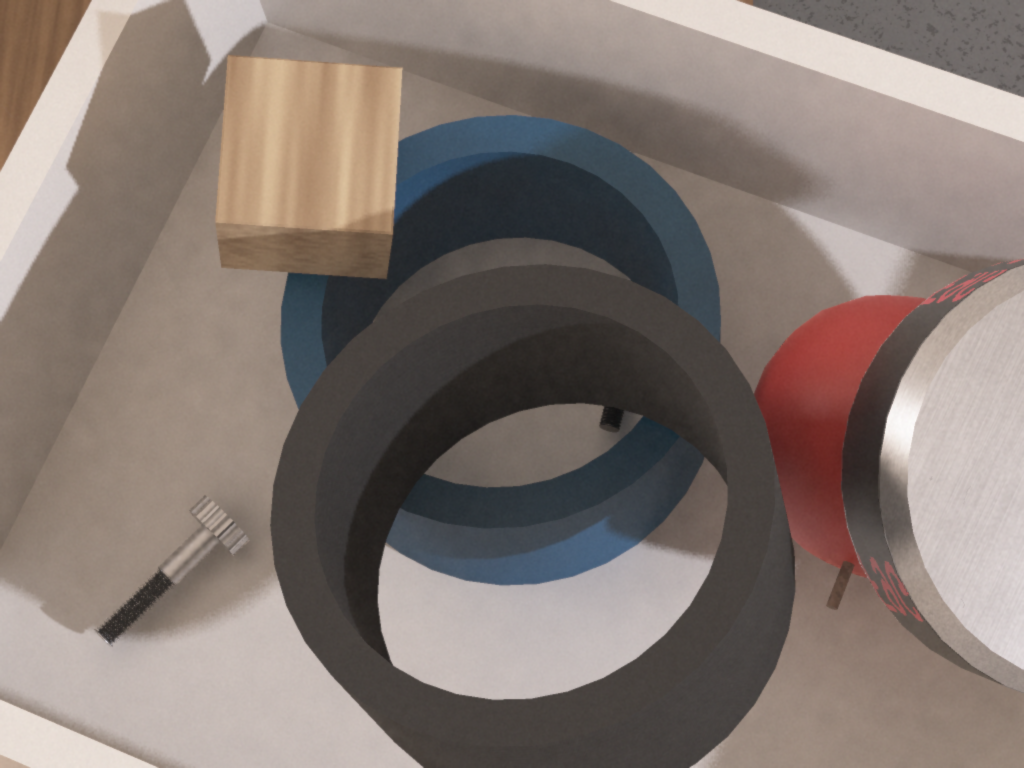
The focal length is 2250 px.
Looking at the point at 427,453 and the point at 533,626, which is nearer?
the point at 427,453

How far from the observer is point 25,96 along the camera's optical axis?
55.9 centimetres

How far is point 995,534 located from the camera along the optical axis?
1.349 feet

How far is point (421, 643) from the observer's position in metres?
0.50

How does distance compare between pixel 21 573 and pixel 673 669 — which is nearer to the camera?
pixel 673 669

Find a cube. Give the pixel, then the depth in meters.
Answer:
[308, 166], 0.450 meters

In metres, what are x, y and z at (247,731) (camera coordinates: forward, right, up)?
(0.499, -0.059, -0.077)

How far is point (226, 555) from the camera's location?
513mm

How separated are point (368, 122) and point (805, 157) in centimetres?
10.7

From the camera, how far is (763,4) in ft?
1.82

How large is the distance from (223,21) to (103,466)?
108 mm

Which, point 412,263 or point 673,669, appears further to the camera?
point 412,263

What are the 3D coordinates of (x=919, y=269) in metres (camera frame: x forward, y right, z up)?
(0.523, 0.095, 0.027)

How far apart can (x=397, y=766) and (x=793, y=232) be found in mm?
155

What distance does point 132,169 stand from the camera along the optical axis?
0.51 m

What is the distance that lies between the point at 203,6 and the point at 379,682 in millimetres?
188

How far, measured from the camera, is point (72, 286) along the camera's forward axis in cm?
50.1

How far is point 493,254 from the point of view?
0.53 metres
